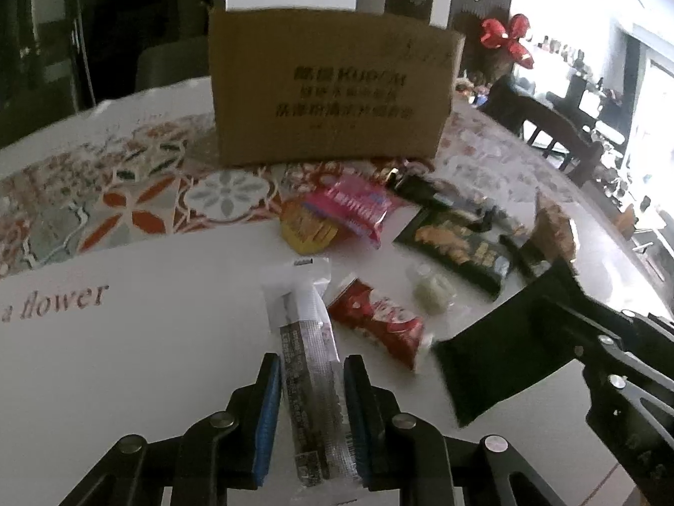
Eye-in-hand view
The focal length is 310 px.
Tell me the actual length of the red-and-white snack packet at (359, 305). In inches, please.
about 2.1in

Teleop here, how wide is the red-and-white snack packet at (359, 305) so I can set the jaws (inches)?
about 0.9in

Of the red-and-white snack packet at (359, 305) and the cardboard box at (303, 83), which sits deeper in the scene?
the cardboard box

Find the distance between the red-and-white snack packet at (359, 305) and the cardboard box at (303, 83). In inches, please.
about 7.5in

